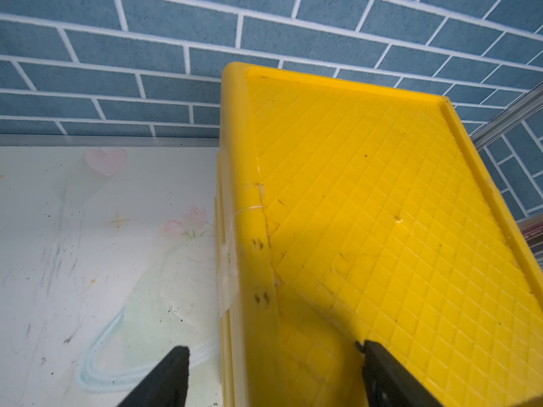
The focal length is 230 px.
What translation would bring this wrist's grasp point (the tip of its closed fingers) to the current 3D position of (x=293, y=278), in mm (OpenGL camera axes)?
(8, 25, -7)

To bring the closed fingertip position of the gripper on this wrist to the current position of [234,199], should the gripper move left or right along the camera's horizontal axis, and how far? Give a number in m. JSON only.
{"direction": "left", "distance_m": 0.019}

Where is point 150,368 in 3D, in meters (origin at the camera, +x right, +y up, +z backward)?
(-0.134, -0.172, -0.244)

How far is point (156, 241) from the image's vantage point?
0.999 ft

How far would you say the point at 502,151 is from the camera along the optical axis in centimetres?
57.6

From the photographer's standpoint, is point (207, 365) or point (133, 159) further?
point (133, 159)

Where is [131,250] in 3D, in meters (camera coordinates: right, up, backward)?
(-0.179, -0.057, -0.293)

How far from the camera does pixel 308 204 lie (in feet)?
0.39

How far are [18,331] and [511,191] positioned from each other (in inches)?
36.70

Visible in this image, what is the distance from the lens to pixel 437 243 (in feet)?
0.42

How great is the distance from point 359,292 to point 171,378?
0.267ft

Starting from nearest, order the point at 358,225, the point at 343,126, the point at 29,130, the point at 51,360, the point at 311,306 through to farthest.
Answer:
the point at 311,306
the point at 358,225
the point at 343,126
the point at 51,360
the point at 29,130

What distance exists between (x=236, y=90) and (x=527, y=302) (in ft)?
0.67

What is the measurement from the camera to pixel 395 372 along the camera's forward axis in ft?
0.23

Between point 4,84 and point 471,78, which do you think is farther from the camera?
point 471,78

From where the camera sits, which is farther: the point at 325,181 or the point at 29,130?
the point at 29,130

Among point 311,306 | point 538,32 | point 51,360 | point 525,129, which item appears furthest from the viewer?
point 525,129

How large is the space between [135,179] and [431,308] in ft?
1.20

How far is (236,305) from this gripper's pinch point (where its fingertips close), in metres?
0.02

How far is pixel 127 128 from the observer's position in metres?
0.37

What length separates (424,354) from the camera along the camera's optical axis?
0.10 metres

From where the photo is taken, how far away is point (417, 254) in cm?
12.1

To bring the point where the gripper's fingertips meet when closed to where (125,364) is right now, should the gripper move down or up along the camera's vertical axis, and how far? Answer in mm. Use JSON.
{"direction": "down", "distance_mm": 108}

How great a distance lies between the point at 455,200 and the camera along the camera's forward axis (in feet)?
0.48

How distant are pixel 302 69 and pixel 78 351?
429 millimetres

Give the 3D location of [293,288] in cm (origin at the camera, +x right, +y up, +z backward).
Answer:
(0.9, -3.5, -9.7)

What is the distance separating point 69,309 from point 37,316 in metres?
0.03
